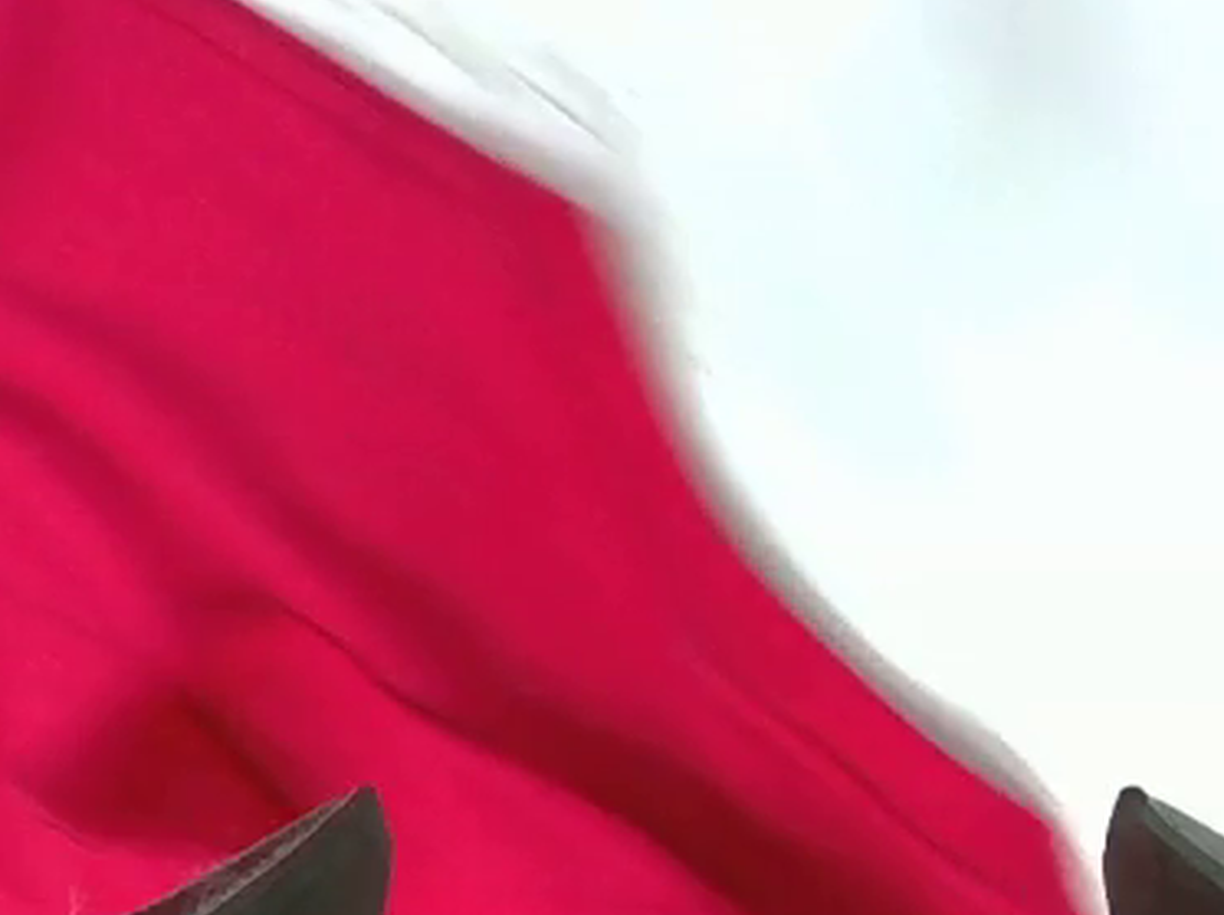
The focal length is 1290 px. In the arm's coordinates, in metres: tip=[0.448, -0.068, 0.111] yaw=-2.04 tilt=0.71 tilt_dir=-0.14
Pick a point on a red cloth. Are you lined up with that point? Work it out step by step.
Red cloth: pixel (198, 470)
Going straight down, the gripper lands at: (884, 661)
Gap right in the image ≈ -0.144 m
Gap up in the image ≈ 0.035 m
Image right, in the arm's axes = (cos(yaw), sin(yaw)) = (cos(-2.04), sin(-2.04)) = (-0.452, -0.892)
Image up, in the arm's axes = (-sin(yaw), cos(yaw)) = (0.892, -0.452)
Move = gap right × image right + gap up × image up = -0.144 × (-0.452, -0.892) + 0.035 × (0.892, -0.452) = (0.096, 0.113) m
Target = tip + move = (0.448, -0.068) + (0.096, 0.113) = (0.544, 0.045) m
Length of the move = √(0.096² + 0.113²) = 0.148 m
Lined up (within 0.02 m)? 0.148 ≥ 0.02, so no
